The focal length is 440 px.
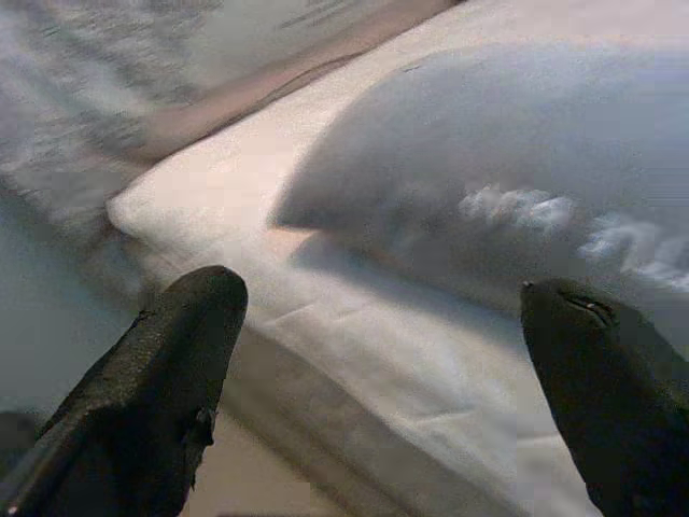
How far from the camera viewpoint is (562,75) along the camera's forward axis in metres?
0.299

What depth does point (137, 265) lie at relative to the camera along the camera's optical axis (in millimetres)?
879

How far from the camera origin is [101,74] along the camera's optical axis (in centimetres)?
79.2

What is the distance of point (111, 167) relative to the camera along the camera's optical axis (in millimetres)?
817

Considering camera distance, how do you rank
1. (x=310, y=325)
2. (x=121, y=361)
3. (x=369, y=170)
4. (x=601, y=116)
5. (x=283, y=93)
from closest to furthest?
(x=121, y=361), (x=601, y=116), (x=369, y=170), (x=310, y=325), (x=283, y=93)

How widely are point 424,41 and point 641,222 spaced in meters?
0.975

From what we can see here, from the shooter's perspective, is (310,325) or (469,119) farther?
(310,325)

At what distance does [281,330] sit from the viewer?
0.518 m

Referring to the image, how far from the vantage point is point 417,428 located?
0.395 meters

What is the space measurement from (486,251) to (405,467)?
29.4 cm

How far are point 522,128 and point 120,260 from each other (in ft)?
2.678

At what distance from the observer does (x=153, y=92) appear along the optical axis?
843mm

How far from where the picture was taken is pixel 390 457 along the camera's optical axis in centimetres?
47.9

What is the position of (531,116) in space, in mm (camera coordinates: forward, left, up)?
(281, -119, 93)

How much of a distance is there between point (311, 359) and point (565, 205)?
330 millimetres

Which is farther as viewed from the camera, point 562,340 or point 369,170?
point 369,170

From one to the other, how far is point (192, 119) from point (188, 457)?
0.932m

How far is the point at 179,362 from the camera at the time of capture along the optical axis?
69 millimetres

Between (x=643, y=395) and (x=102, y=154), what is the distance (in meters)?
0.922

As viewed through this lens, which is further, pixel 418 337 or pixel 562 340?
pixel 418 337

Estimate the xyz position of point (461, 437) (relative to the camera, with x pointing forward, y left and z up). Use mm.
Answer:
(364, -95, -145)

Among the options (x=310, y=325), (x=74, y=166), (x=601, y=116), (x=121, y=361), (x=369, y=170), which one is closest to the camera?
(x=121, y=361)

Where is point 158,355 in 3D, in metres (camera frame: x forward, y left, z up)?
(0.066, 0.028, -0.014)
